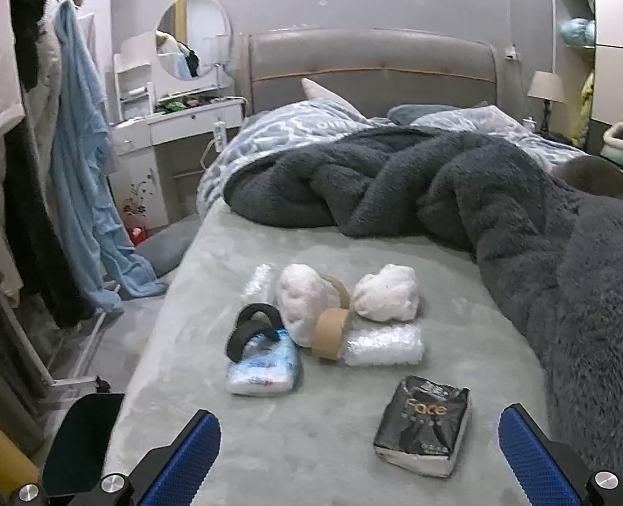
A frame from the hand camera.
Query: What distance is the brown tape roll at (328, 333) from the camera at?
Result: about 10.8 in
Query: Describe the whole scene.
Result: A bed with a padded grey headboard fills most of the view, with a dark fluffy blanket bunched on its right side and packs, tape rolls and white crumpled wads on the sheet. Clothes hang on a rack at the left, and a white dressing table with a round mirror stands behind it. A lamp is on the far side of the bed, and two blue gripper fingers show at the bottom edge.
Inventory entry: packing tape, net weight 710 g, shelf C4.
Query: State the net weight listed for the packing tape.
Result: The listed net weight is 710 g.
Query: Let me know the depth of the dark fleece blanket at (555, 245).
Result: about 12.0 in
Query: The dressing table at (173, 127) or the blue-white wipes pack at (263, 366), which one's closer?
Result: the blue-white wipes pack
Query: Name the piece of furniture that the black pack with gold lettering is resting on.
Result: The bed.
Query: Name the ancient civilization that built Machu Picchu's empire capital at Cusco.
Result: The Inca civilization had its capital at Cusco.
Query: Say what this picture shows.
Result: A robot gripper's view of a bedroom, with several small items laid out on a bed.
